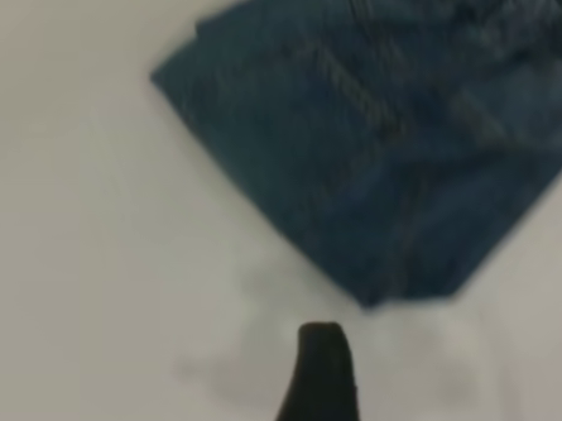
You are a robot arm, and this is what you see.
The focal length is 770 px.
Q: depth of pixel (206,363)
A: 498 mm from the camera.
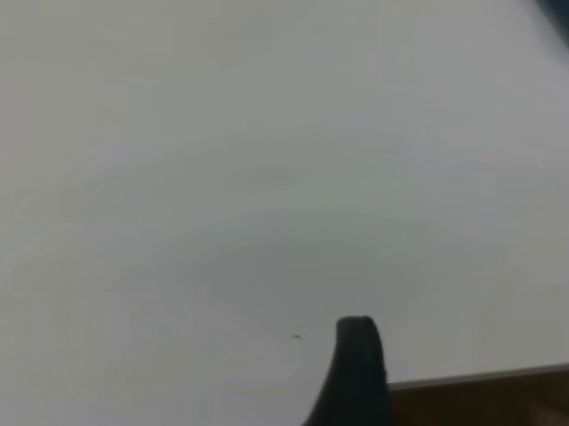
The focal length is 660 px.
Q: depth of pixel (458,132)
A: 476 mm from the camera.
